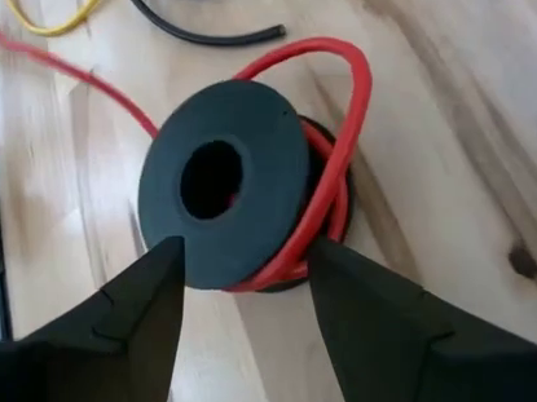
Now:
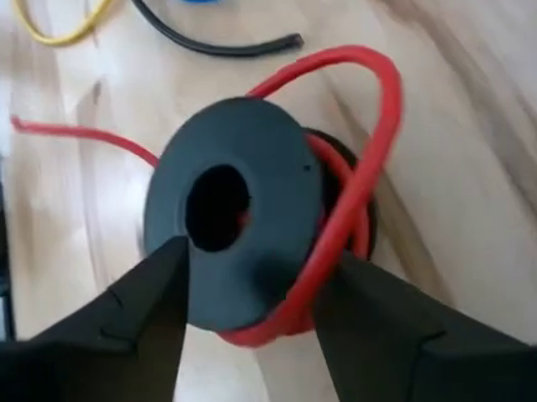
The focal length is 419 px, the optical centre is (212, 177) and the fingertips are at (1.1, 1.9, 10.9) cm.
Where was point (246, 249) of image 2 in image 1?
[236, 218]
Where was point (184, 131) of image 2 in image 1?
[180, 110]
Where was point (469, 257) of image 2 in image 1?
[431, 225]
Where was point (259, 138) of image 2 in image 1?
[247, 117]
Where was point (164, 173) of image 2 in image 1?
[160, 151]
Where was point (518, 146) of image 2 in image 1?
[473, 126]
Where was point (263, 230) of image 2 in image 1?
[251, 197]
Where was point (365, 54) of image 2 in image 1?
[338, 45]
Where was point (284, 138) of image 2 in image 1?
[272, 115]
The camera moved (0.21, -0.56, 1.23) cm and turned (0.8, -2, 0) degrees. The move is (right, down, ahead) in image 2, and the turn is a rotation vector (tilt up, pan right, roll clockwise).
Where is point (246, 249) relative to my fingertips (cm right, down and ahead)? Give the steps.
Same point in image 1: (236, 218)
Lens distortion: small
With the camera's turn undone = (236, 218) rotated by (-0.8, 2, 0) degrees = (251, 224)
Shift in y = 224 − 249 = -25 px
Pixels from centre = 224 − 177 = 47 px
Depth = (focal length × move down − pixels from centre × move ahead) ÷ shift = (419 × (-0.56) − 47 × 1.23) ÷ (-25) = (-234.64 − 57.81) ÷ (-25) = -292.45 ÷ (-25) = 11.7 cm
Right of the camera = (x − centre x) × depth ÷ focal length = (246 − 212) × 11.7 ÷ 419 = 0.9 cm
Down from the camera = (y − centre y) × depth ÷ focal length = (249 − 177) × 11.7 ÷ 419 = 2.0 cm
Offset = (right, down, depth) − fingertips = (0.9, 2.0, 11.7) − (1.1, 1.9, 10.9) = (-0.2, 0.1, 0.8) cm
Between the fingers? maybe
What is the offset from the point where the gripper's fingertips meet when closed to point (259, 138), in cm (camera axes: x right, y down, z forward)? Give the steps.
Same point in image 1: (247, 117)
Lens distortion: small
With the camera's turn undone = (247, 117) rotated by (-0.8, 2, 0) degrees = (262, 123)
Shift in y = 123 − 138 = -15 px
Pixels from centre = 123 − 177 = -54 px
Depth = (focal length × move down − pixels from centre × move ahead) ÷ shift = (419 × (-0.56) − (-54) × 1.23) ÷ (-15) = (-234.64 − (-66.42)) ÷ (-15) = -168.22 ÷ (-15) = 11.2 cm
Right of the camera = (x − centre x) × depth ÷ focal length = (259 − 212) × 11.2 ÷ 419 = 1.3 cm
Down from the camera = (y − centre y) × depth ÷ focal length = (138 − 177) × 11.2 ÷ 419 = -1.0 cm
Offset = (right, down, depth) − fingertips = (1.3, -1.0, 11.2) − (1.1, 1.9, 10.9) = (0.2, -2.9, 0.3) cm
Between the fingers? no
